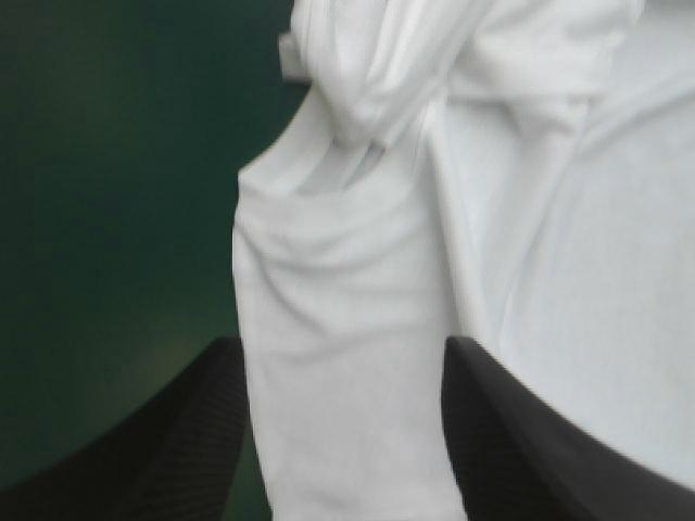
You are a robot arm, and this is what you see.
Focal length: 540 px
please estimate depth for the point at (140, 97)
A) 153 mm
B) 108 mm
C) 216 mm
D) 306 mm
D) 306 mm
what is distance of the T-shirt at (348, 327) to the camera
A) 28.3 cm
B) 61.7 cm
A) 28.3 cm
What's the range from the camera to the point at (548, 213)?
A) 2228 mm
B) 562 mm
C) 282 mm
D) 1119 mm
C) 282 mm
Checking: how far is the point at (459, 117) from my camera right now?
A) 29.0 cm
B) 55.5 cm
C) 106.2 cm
A) 29.0 cm
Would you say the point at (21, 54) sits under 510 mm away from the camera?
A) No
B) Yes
B) Yes
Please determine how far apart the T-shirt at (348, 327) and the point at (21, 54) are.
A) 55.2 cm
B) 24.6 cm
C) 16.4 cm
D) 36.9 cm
B) 24.6 cm
